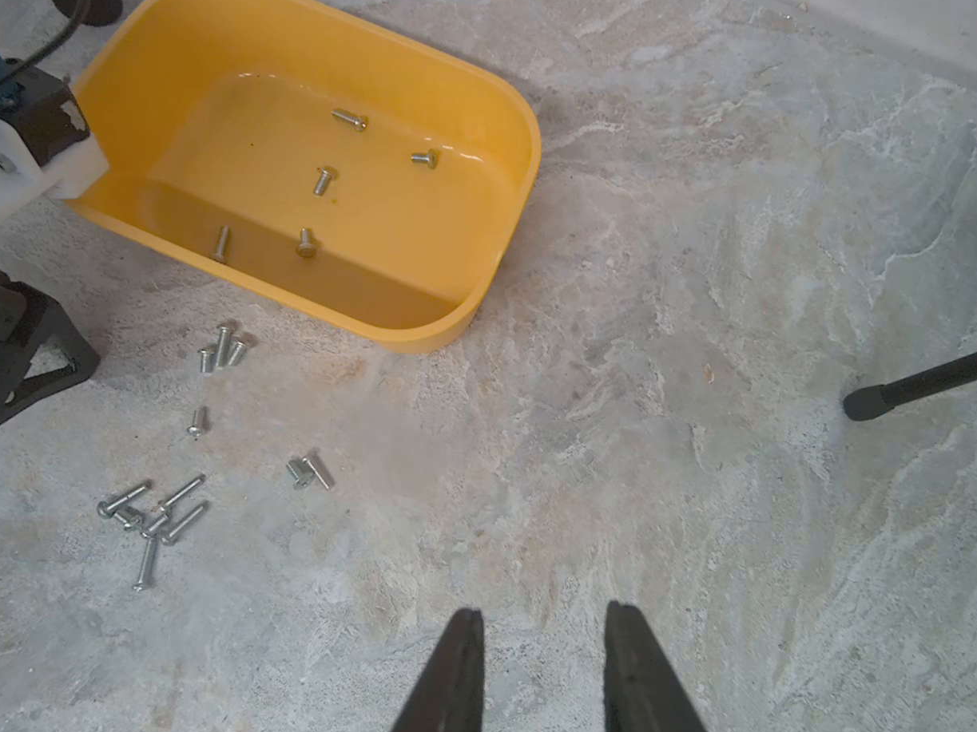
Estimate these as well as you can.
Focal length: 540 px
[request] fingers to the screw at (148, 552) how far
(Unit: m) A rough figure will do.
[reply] 0.29m
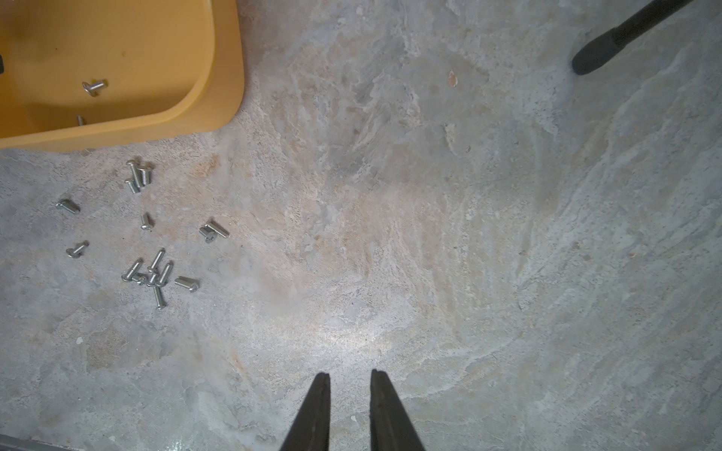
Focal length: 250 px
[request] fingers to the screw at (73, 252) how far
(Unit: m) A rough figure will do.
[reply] 0.34m
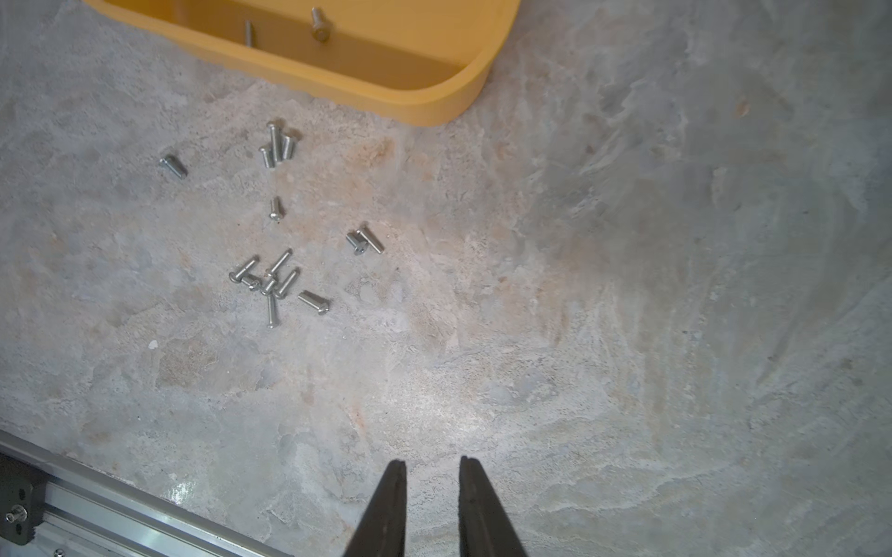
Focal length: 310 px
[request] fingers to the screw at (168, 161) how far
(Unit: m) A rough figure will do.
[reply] 0.28m
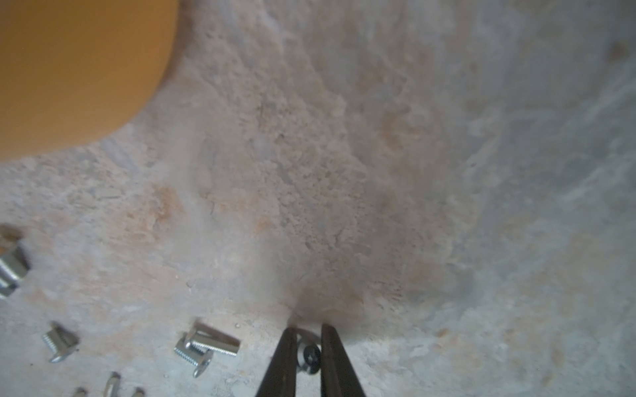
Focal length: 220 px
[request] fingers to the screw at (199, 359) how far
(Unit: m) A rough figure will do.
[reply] 0.05m
